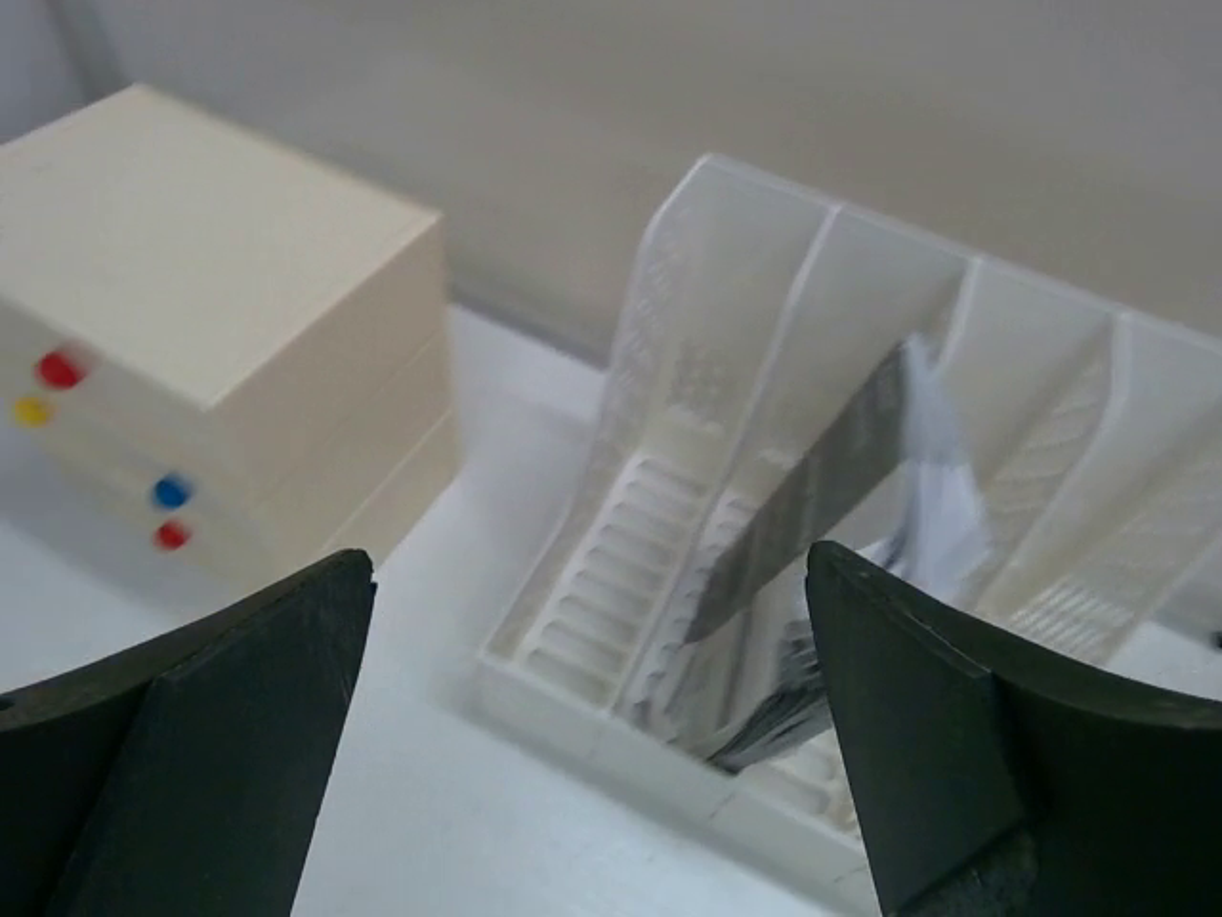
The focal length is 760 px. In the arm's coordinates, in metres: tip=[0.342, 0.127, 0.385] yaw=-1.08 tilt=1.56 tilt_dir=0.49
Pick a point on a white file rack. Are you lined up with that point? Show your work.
White file rack: pixel (770, 295)
Spot straight below the gripper: (534, 898)
Gap right in the picture ≈ 0.122 m
Gap up in the picture ≈ 0.296 m
Picture right, in the arm's axes = (cos(yaw), sin(yaw)) = (cos(-1.08), sin(-1.08)) = (0.471, -0.882)
Picture up, in the arm's axes = (-sin(yaw), cos(yaw)) = (0.882, 0.471)
Move = gap right * picture right + gap up * picture up = 0.122 * (0.471, -0.882) + 0.296 * (0.882, 0.471) = (0.319, 0.032) m
Target = tip + move = (0.342, 0.127) + (0.319, 0.032) = (0.661, 0.159) m
Distance to move = sqrt(0.319^2 + 0.032^2) = 0.321 m
Lined up (within 0.02 m)? 0.321 >= 0.02, so no
